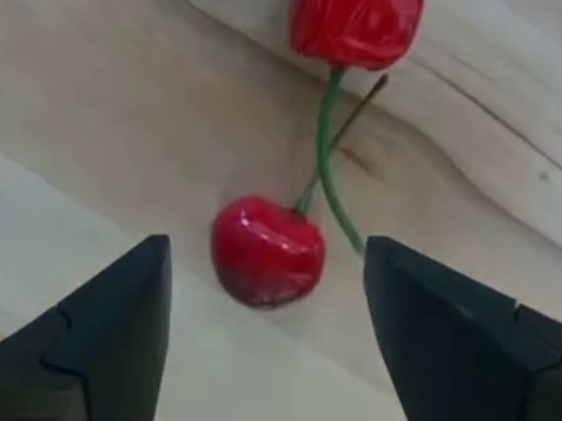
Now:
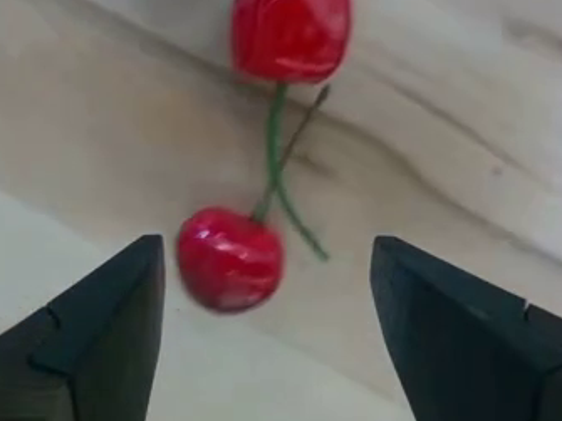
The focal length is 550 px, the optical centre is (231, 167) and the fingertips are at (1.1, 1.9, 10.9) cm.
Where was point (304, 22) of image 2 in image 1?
[375, 5]
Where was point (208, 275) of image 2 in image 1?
[246, 267]
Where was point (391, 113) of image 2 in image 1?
[442, 108]
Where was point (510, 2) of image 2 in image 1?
out of view
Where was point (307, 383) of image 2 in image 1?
[333, 386]
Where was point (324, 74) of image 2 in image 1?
[389, 61]
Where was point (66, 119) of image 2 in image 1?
[102, 97]
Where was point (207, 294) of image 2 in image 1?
[243, 287]
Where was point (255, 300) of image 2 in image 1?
[293, 296]
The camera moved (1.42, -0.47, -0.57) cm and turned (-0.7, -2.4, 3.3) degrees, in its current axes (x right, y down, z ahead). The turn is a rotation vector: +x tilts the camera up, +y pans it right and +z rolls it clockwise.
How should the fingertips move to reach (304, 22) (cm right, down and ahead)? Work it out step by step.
Same point in image 1: (375, 5)
Lens distortion: small
With the camera's turn undone = (375, 5) rotated by (0.7, 2.4, -3.3) degrees = (391, -13)
Shift in x = 391 - 304 = 87 px
Pixels from centre = 391 - 231 = 160 px
Depth = (focal length * move right - pixels from centre * move ahead) / shift = (550 * 1.42 - 160 * (-0.57)) / 87 = (781 - (-91.2)) / 87 = 872.2 / 87 = 10.0 cm
Right of the camera = (x - centre x) * depth / focal length = (304 - 231) * 10.0 / 550 = 1.3 cm
Down from the camera = (y - centre y) * depth / focal length = (22 - 167) * 10.0 / 550 = -2.6 cm
Offset = (right, down, depth) - fingertips = (1.3, -2.6, 10.0) - (1.1, 1.9, 10.9) = (0.2, -4.5, -0.9) cm
If I closed now, would that point be between the fingertips? no
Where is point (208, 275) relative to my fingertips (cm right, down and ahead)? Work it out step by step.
Same point in image 1: (246, 267)
Lens distortion: small
With the camera's turn undone = (246, 267) rotated by (0.7, 2.4, -3.3) degrees = (275, 259)
Shift in x = 275 - 208 = 67 px
Pixels from centre = 275 - 231 = 44 px
Depth = (focal length * move right - pixels from centre * move ahead) / shift = (550 * 1.42 - 44 * (-0.57)) / 67 = (781 - (-25.08)) / 67 = 806.08 / 67 = 12.0 cm
Right of the camera = (x - centre x) * depth / focal length = (208 - 231) * 12.0 / 550 = -0.5 cm
Down from the camera = (y - centre y) * depth / focal length = (275 - 167) * 12.0 / 550 = 2.4 cm
Offset = (right, down, depth) - fingertips = (-0.5, 2.4, 12.0) - (1.1, 1.9, 10.9) = (-1.6, 0.5, 1.1) cm
If I closed now, would that point be between the fingertips? maybe
